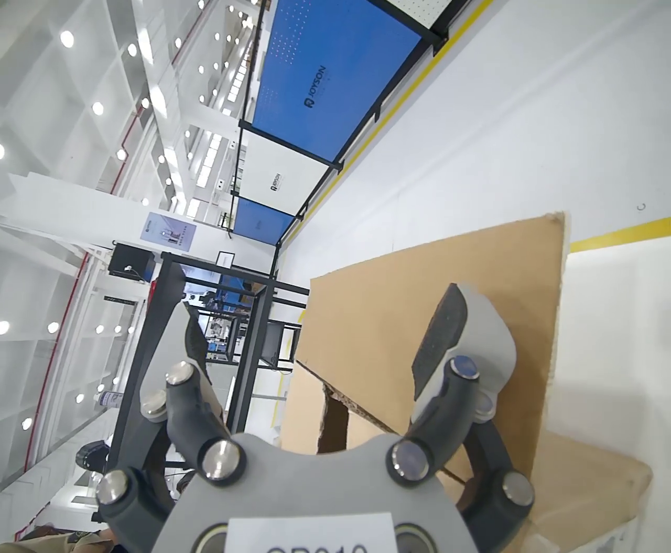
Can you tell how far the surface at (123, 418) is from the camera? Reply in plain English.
About 638mm from the camera.
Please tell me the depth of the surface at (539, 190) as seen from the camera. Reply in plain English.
Maybe 808mm.
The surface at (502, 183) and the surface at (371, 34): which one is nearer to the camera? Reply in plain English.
The surface at (502, 183) is in front.
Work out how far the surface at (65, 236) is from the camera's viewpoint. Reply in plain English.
About 2809mm.
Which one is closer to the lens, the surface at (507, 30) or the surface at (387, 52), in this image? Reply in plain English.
Looks like the surface at (507, 30).
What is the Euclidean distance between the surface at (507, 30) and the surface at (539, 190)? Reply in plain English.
About 941mm apart.
